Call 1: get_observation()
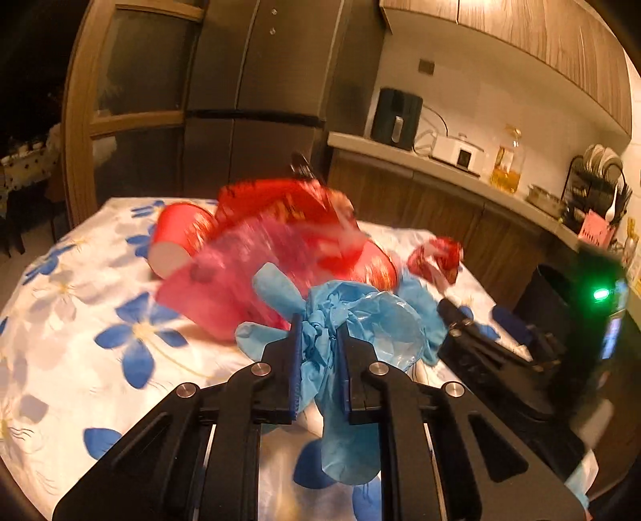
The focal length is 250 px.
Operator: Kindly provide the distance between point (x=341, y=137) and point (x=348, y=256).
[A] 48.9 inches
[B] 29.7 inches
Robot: [B] 29.7 inches
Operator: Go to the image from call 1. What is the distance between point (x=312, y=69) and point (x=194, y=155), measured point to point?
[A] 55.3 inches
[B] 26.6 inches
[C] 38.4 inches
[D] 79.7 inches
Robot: [B] 26.6 inches
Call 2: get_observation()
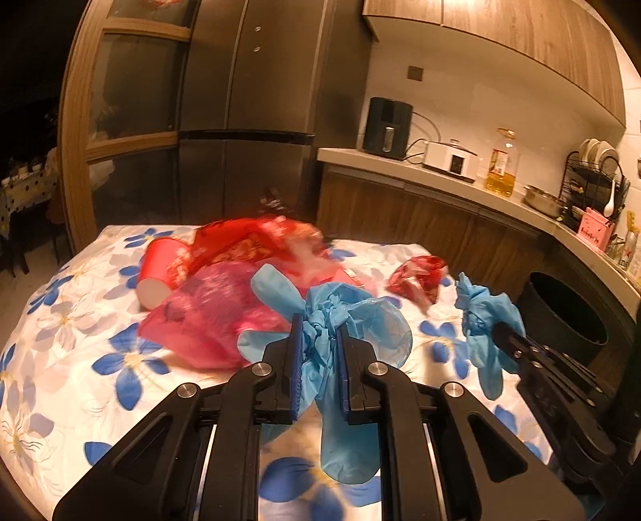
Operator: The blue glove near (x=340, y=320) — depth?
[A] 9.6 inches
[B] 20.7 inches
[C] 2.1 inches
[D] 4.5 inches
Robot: [D] 4.5 inches
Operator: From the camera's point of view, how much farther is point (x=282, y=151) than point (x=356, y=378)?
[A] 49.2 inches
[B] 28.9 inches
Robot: [B] 28.9 inches
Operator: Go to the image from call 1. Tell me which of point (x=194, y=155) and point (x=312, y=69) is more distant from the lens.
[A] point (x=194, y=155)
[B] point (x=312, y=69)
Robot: [A] point (x=194, y=155)
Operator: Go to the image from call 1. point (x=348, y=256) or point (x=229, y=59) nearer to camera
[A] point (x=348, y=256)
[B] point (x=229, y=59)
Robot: [A] point (x=348, y=256)
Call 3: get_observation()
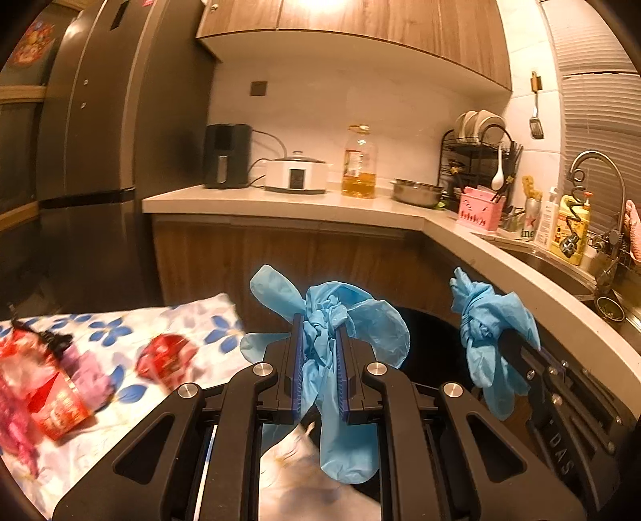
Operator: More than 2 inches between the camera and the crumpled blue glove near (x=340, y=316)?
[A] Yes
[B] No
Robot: [A] Yes
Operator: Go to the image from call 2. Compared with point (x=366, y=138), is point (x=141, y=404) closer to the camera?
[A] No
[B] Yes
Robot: [B] Yes
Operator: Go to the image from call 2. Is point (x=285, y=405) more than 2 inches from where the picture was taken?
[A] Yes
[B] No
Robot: [A] Yes
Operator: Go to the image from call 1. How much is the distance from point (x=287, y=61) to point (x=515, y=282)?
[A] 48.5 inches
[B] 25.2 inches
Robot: [A] 48.5 inches
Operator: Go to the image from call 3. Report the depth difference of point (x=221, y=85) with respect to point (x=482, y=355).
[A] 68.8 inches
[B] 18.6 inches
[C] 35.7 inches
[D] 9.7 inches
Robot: [C] 35.7 inches
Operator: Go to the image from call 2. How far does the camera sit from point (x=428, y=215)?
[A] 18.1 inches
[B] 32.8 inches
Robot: [B] 32.8 inches
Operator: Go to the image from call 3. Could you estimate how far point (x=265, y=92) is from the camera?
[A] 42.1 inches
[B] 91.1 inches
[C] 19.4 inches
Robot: [A] 42.1 inches
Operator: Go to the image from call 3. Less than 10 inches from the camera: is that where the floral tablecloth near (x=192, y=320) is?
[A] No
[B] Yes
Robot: [A] No
